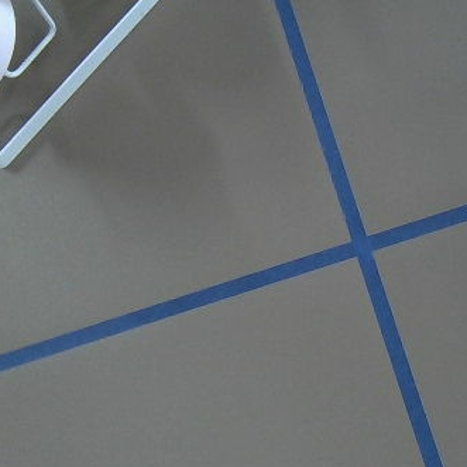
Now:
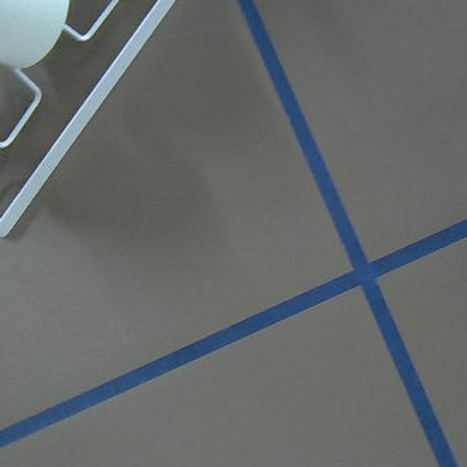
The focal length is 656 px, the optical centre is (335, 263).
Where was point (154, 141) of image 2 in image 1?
[166, 92]
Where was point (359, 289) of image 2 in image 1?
[354, 261]
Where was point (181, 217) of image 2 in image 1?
[186, 170]
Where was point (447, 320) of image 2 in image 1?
[436, 299]
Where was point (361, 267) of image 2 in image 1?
[360, 239]
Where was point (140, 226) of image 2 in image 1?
[144, 174]
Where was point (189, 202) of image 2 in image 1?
[196, 156]
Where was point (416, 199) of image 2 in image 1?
[419, 180]
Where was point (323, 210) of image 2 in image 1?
[328, 180]
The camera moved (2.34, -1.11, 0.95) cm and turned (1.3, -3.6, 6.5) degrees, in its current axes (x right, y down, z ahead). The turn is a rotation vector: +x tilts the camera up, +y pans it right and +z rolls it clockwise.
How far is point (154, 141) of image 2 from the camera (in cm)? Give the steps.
Same point in image 1: (166, 92)
Lens distortion: small
Without the rotation = (166, 92) rotated by (-1.3, 3.6, -6.5) degrees = (193, 128)
Disparity in x = 193 - 154 = 39 px
Pixels from centre = 193 - 335 = -142 px
Depth = (focal length * move right - pixels from centre * move ahead) / disparity = (656 * 2.34 - (-142) * 0.95) / 39 = (1535.04 - (-134.9)) / 39 = 1669.94 / 39 = 42.8 cm
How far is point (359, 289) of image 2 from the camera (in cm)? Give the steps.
Same point in image 1: (354, 261)
Lens distortion: small
Without the rotation = (354, 261) rotated by (-1.3, 3.6, -6.5) degrees = (396, 271)
Disparity in x = 396 - 359 = 37 px
Pixels from centre = 396 - 335 = 61 px
Depth = (focal length * move right - pixels from centre * move ahead) / disparity = (656 * 2.34 - 61 * 0.95) / 37 = (1535.04 - 57.95) / 37 = 1477.09 / 37 = 39.9 cm
